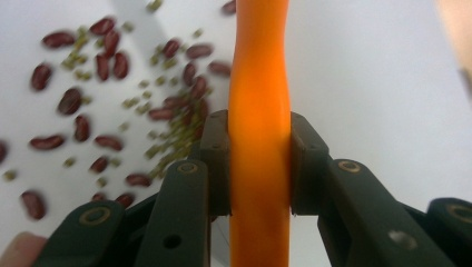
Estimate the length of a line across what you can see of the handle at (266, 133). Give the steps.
Real span ≈ 2.0 cm
Edge pixels: (228, 133), (291, 133)
Span in the image = 291 - 228 = 63 px
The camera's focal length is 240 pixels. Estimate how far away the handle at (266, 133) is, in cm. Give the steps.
Depth = focal length * real span / span in the image = 240 * 2.0 / 63 = 7.6 cm
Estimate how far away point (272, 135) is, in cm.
7.4
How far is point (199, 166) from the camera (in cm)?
7.0
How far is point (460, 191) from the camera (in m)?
0.226
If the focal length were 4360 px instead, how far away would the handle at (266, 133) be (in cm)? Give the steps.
Depth = focal length * real span / span in the image = 4360 * 2.0 / 63 = 138.4 cm
